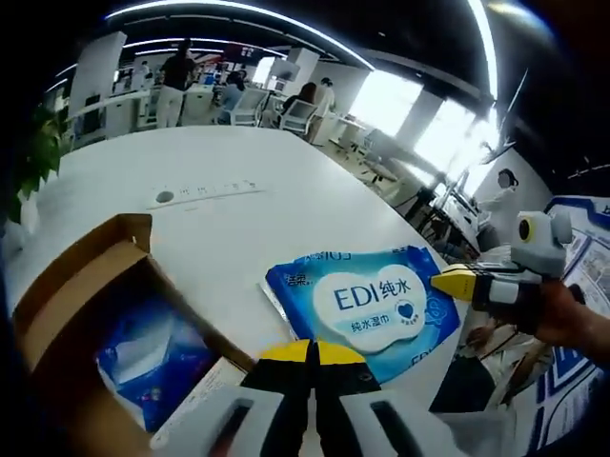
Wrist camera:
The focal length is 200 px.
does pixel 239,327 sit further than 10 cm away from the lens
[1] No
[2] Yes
2

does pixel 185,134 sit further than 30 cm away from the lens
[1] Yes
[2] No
1

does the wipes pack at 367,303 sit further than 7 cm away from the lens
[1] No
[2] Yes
2

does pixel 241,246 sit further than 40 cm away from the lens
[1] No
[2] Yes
1

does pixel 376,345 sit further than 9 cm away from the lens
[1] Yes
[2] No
1

